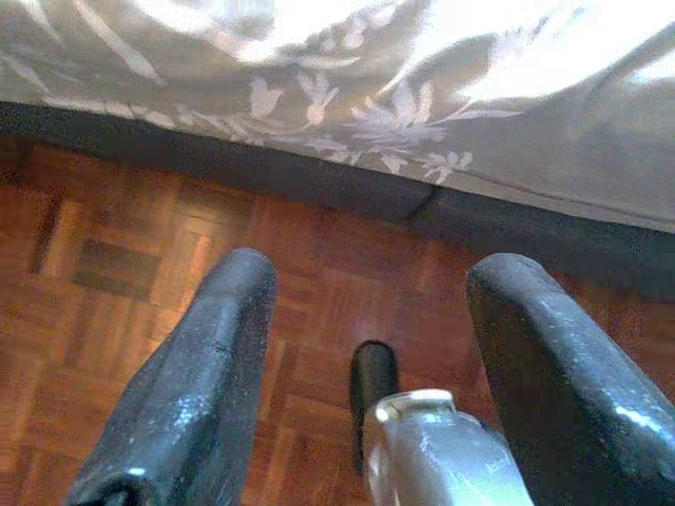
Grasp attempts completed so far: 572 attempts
### What's the camera depth reading for pixel [288, 57] in centimetres?
26.4

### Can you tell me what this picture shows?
Two dark gripper fingers and a silvery part are seen above a wooden parquet floor, beside a dark base draped with shiny floral fabric.

### Would you say the parquet floor at [138, 306] or pixel [541, 110] is farther from the camera?
parquet floor at [138, 306]

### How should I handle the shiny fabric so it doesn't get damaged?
Gently, without snagging or pulling it

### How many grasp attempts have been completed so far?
572 attempts

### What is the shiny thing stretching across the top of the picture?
Pale fabric with a floral pattern

